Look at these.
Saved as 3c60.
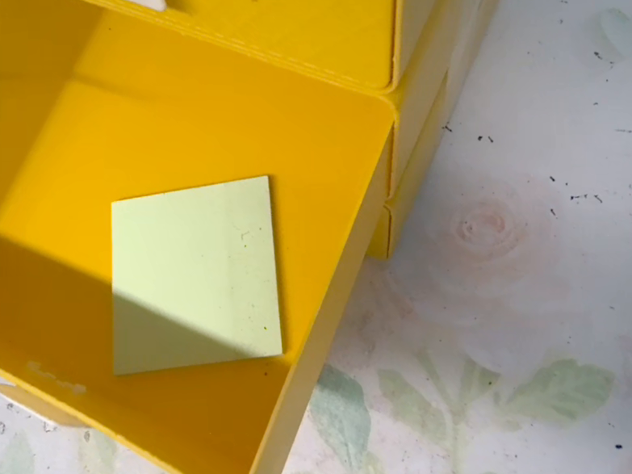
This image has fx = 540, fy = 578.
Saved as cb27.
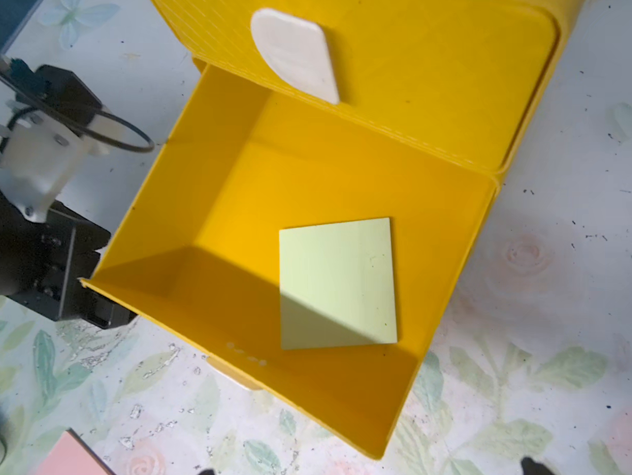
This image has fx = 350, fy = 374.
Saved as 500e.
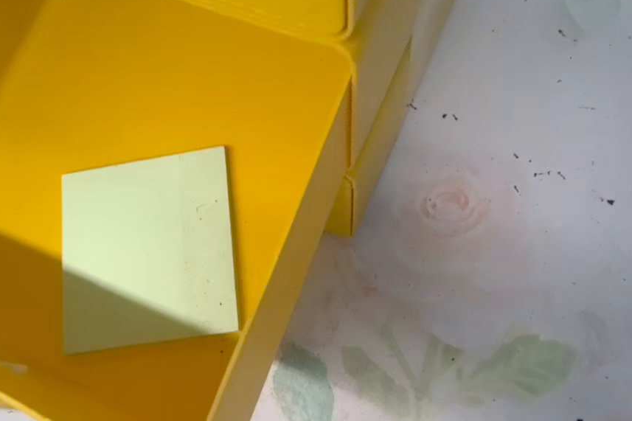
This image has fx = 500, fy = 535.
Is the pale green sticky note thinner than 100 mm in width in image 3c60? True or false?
True.

